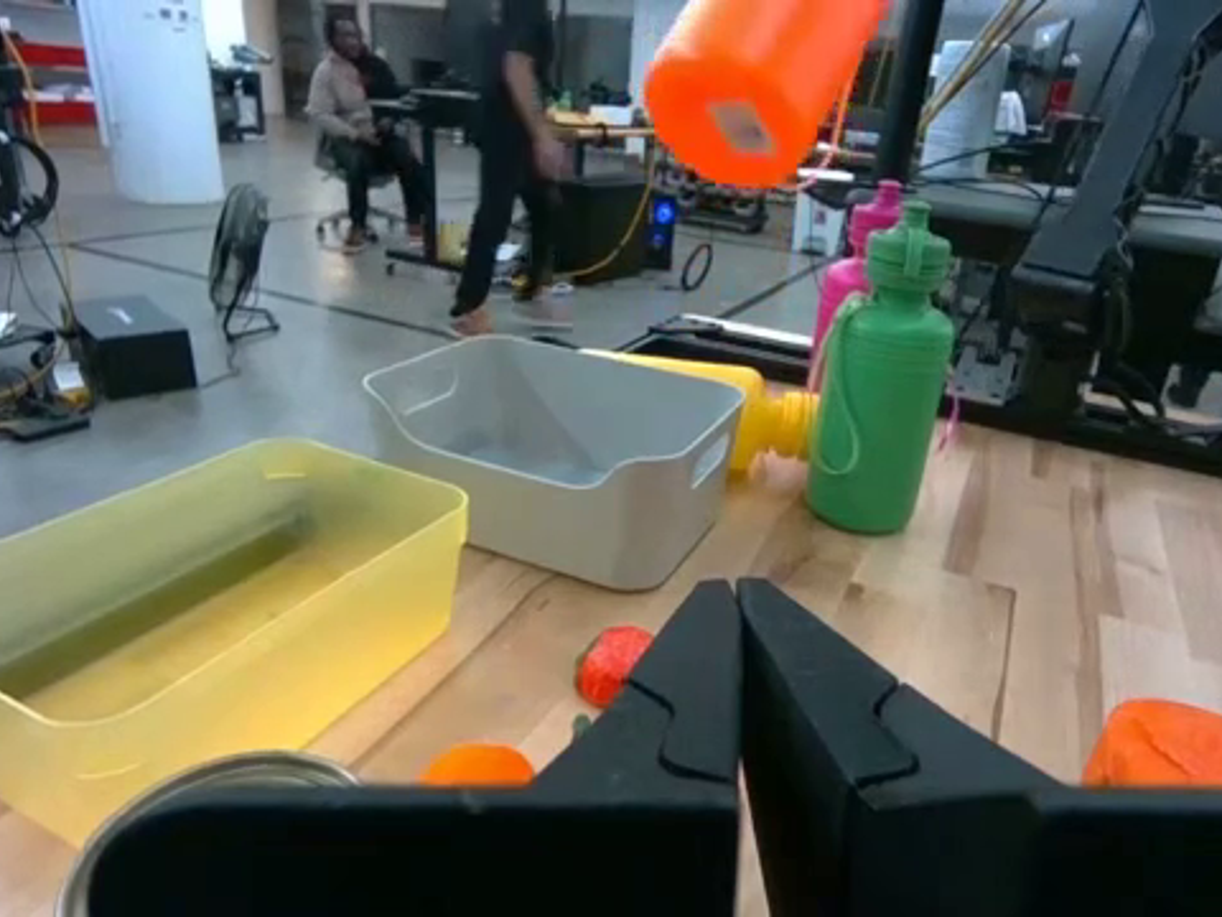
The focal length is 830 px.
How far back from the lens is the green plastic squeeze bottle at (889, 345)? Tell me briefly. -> It's roughly 46.5 centimeters from the lens.
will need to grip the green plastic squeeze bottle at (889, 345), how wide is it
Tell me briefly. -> I'd say 6.9 centimeters.
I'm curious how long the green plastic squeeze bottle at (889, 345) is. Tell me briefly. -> around 19.7 centimeters
